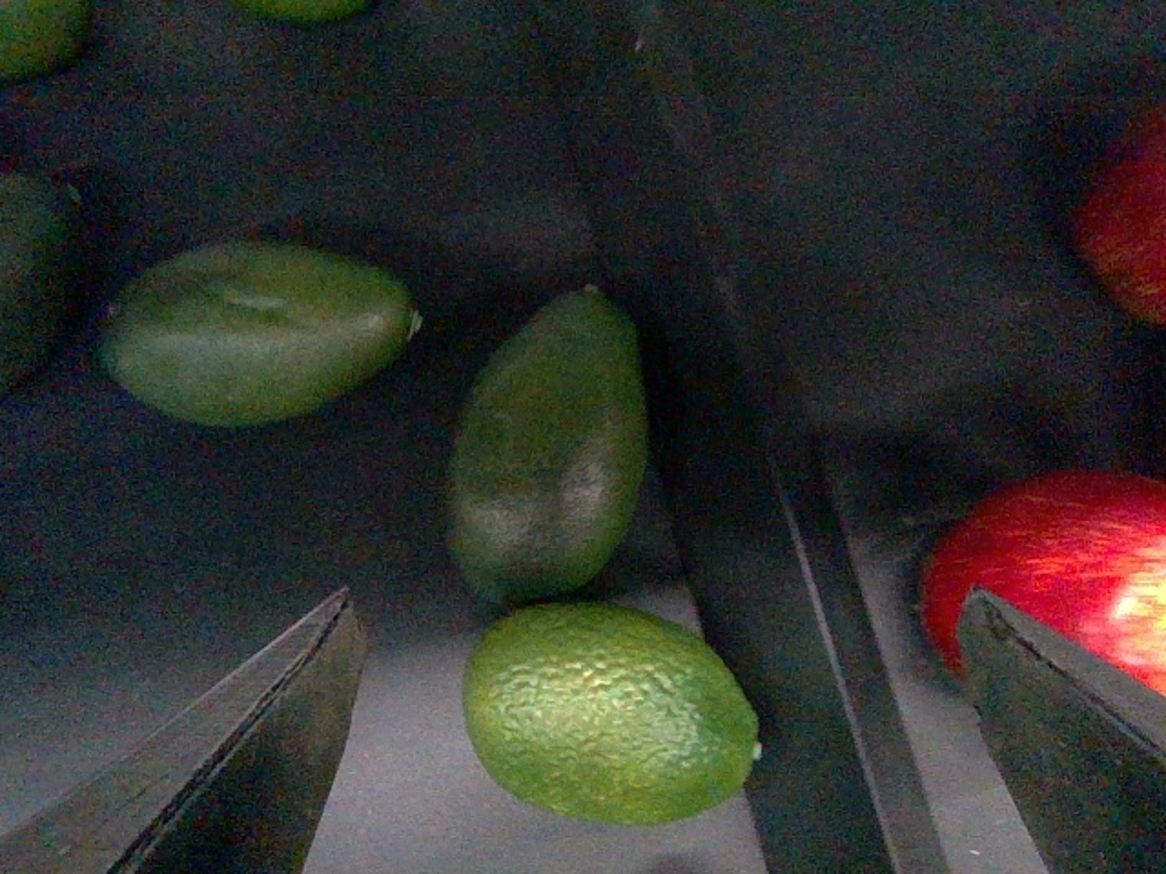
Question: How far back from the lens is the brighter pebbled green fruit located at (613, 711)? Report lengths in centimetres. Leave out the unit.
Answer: 17.7

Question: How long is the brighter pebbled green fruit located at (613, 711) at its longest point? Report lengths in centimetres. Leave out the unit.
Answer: 7.6

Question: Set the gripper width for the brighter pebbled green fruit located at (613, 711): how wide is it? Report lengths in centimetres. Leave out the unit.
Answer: 5.4

